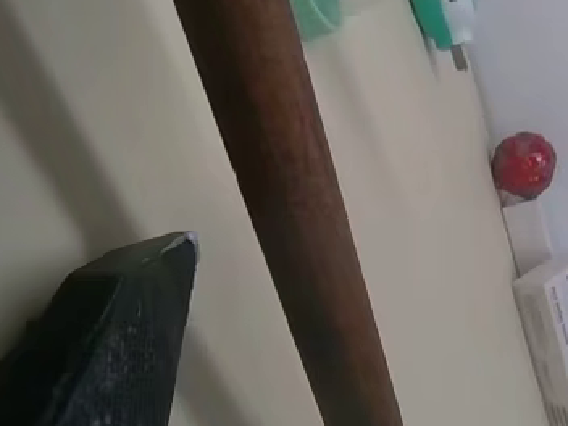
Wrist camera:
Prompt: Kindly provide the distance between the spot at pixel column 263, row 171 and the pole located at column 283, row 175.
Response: 0.2 centimetres

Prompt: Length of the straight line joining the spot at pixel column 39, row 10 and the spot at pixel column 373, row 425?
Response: 8.1 centimetres

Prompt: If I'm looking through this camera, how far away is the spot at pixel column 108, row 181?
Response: 10.4 centimetres

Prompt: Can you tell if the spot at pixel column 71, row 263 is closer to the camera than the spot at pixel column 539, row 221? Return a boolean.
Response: true

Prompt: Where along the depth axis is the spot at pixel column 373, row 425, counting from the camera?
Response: 9.7 centimetres

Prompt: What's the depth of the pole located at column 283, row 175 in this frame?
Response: 7.7 centimetres

